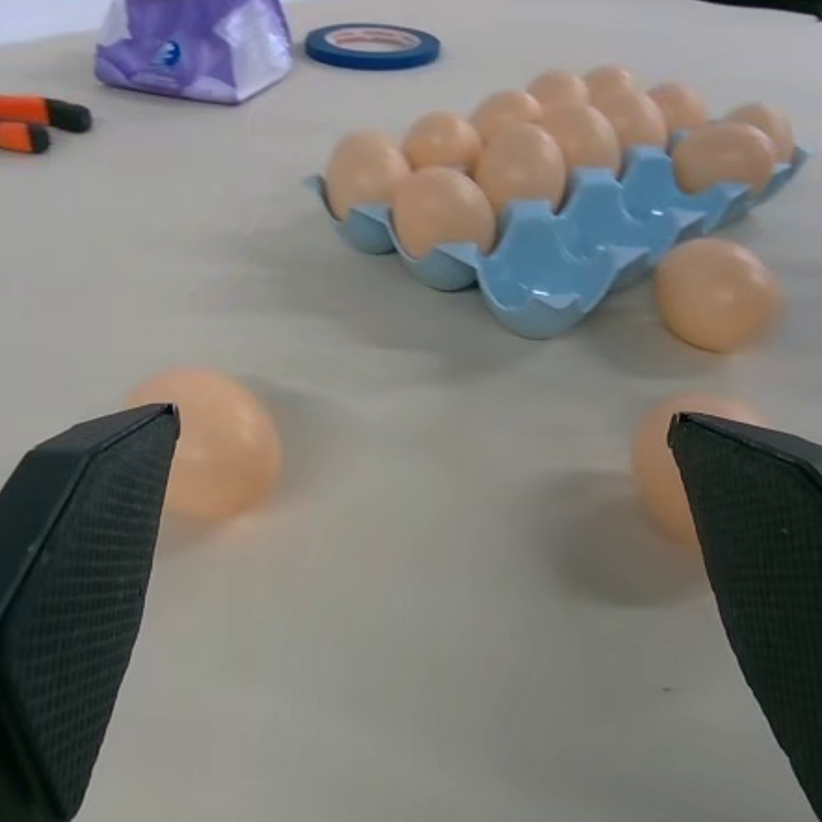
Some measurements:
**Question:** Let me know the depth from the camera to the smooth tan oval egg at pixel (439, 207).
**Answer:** 27.6 cm

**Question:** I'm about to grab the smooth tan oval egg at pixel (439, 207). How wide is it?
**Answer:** 3.8 cm

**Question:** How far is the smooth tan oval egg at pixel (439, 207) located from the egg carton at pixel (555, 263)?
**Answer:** 4.9 cm

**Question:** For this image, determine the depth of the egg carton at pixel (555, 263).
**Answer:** 28.1 cm

